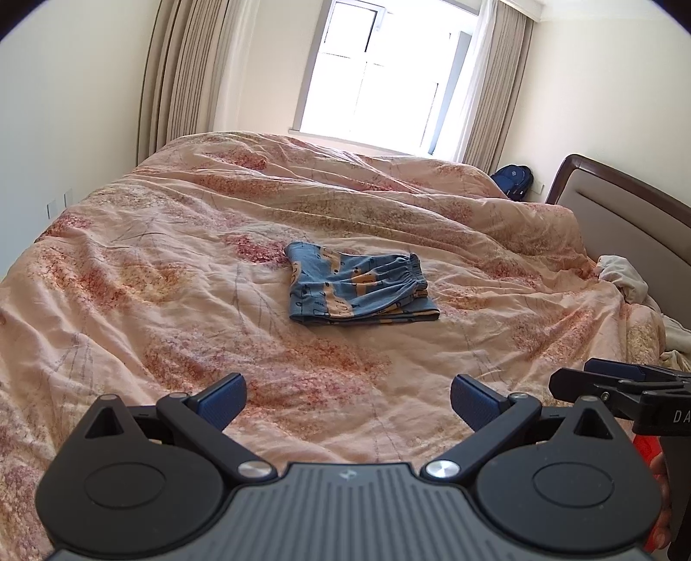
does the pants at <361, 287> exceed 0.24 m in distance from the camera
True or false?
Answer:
true
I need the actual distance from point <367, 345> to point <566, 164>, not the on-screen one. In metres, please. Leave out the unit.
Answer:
2.07
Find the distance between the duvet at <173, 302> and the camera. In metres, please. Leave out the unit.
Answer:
0.38
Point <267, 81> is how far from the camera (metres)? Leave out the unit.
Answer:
2.10
